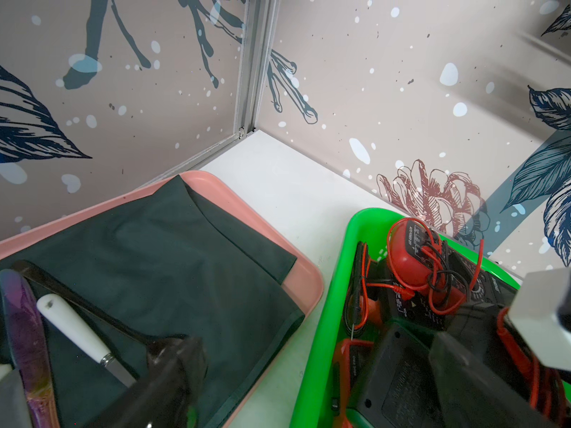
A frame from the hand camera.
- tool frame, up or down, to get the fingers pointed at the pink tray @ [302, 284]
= down
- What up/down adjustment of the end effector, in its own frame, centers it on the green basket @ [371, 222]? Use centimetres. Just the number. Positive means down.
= +6.8
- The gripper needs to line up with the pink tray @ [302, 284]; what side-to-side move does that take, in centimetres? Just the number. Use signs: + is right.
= -2.1
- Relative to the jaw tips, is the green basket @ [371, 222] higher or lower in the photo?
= higher
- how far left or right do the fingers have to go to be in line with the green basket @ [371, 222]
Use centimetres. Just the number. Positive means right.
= +7.0
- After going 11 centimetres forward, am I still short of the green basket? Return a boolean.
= true
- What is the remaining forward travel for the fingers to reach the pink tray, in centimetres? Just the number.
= 18.2
